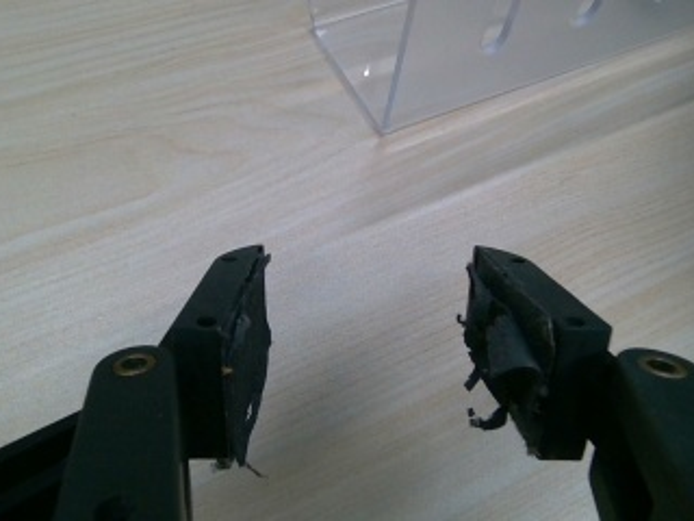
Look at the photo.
The spot at pixel (x=90, y=59) has a depth from the camera of 19.6 cm.
For the spot at pixel (x=196, y=294) versus the spot at pixel (x=497, y=187), closer to the camera is the spot at pixel (x=196, y=294).
The camera sees the spot at pixel (x=174, y=485) at a depth of 4.8 cm.
As far as I can tell, the spot at pixel (x=48, y=463) is 6.3 cm from the camera.
The distance between the lens and the spot at pixel (x=463, y=363) is 15.3 cm.
Relative to the camera, the spot at pixel (x=3, y=174) sits at a depth of 16.9 cm.
